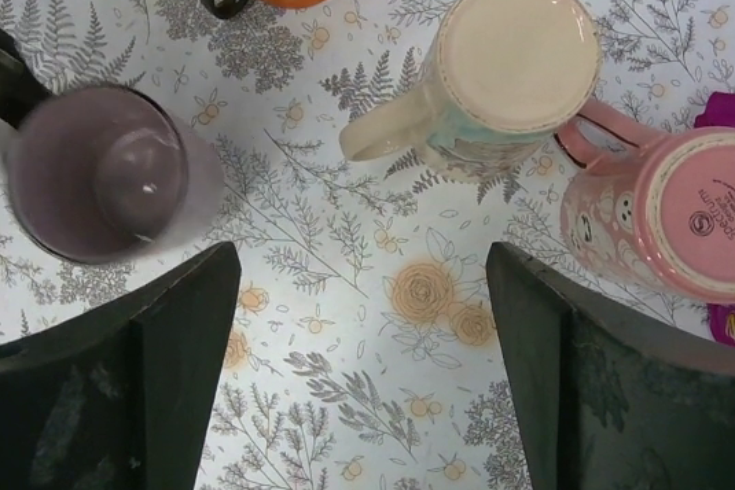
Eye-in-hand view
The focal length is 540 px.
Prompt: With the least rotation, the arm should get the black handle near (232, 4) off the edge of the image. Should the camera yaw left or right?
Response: right

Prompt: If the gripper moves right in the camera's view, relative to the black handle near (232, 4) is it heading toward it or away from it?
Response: away from it

